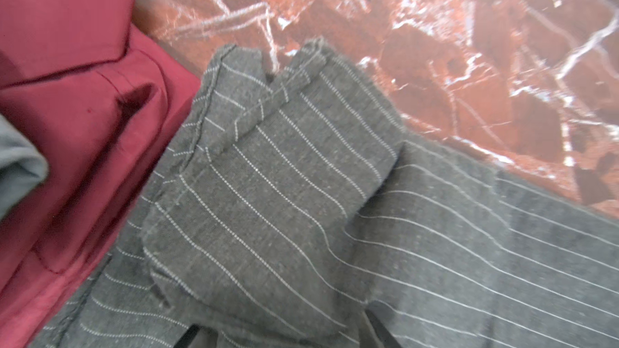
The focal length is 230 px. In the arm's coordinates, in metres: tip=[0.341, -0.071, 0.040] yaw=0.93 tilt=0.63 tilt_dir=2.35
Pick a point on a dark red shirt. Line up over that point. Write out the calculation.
Dark red shirt: pixel (66, 130)
Going straight down, the gripper lands at: (281, 309)
Gap right in the picture ~ -0.093 m
Gap up in the picture ~ 0.076 m
Picture right, in the arm's axes = (cos(yaw), sin(yaw)) = (cos(0.93), sin(0.93)) = (0.598, 0.802)
Picture up, in the arm's axes = (-sin(yaw), cos(yaw)) = (-0.802, 0.598)
Move = gap right * picture right + gap up * picture up = -0.093 * (0.598, 0.802) + 0.076 * (-0.802, 0.598) = (-0.117, -0.029) m
Target = tip + move = (0.341, -0.071) + (-0.117, -0.029) = (0.224, -0.100) m
Distance to move = sqrt((-0.117)**2 + (-0.029)**2) = 0.121 m
Lined up to begin with (within 0.02 m)? 0.121 >= 0.02, so no
